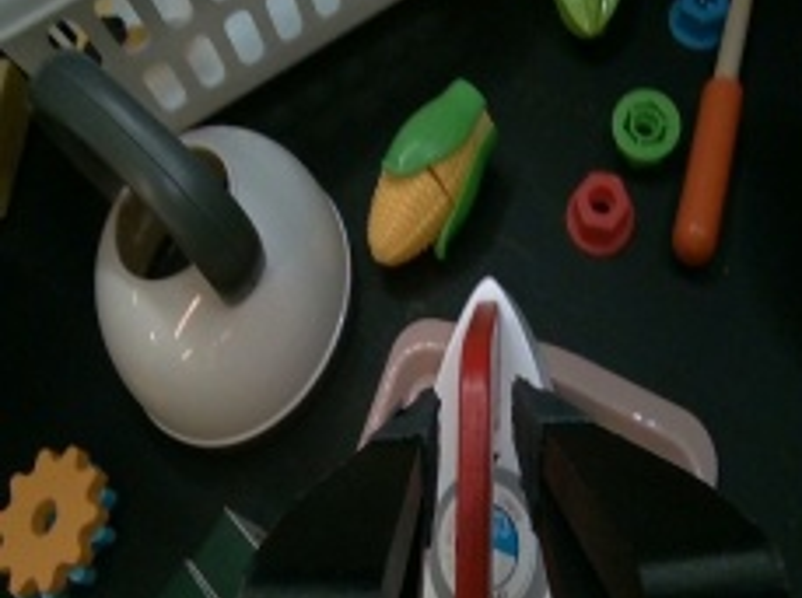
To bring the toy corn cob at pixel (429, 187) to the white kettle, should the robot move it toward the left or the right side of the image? left
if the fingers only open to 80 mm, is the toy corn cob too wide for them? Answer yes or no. no
